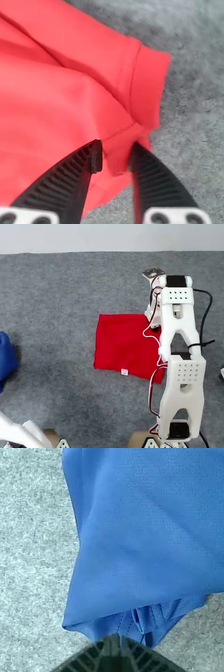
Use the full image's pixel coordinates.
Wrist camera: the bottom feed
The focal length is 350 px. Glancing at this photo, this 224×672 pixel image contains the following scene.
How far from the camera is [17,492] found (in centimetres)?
28.4

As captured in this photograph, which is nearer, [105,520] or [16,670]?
[105,520]

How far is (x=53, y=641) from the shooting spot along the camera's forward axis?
10.46 inches

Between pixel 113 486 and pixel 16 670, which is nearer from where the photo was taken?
pixel 113 486

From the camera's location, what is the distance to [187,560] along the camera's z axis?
18.8 cm

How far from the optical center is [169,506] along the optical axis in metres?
0.185

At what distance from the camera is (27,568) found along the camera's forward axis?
276mm

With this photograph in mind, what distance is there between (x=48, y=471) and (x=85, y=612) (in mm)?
117

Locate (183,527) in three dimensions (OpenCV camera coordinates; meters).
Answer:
(0.038, -0.017, 0.185)

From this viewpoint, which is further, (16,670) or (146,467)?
(16,670)

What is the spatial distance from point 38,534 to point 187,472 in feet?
0.449

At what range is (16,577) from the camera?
27.9 cm

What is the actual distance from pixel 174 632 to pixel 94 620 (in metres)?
0.056

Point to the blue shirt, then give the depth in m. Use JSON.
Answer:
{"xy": [181, 505], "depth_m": 0.183}

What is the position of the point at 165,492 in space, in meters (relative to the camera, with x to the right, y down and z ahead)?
(0.028, -0.035, 0.184)

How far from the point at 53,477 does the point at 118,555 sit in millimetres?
103

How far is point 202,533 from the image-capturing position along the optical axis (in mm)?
182

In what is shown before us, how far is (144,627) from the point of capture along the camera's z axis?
222mm
